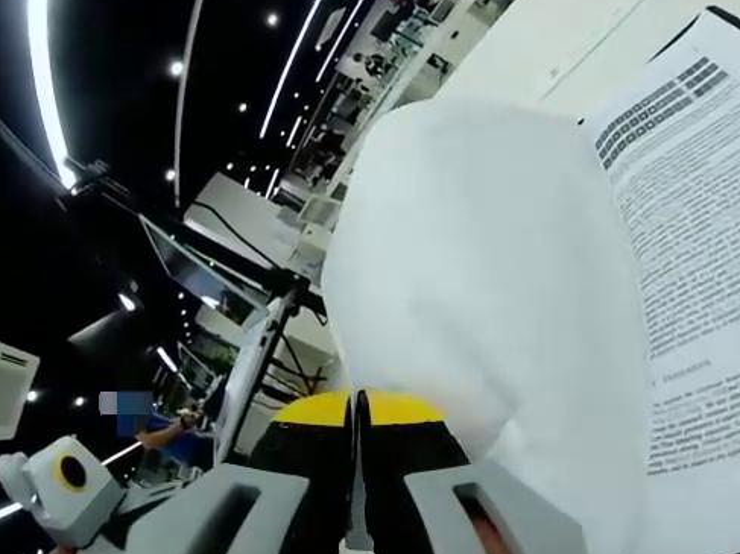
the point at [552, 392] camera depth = 0.144 m
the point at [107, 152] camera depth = 2.158 m
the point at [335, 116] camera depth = 4.844 m
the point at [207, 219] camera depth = 4.163 m
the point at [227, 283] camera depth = 0.415 m
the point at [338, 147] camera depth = 4.680 m
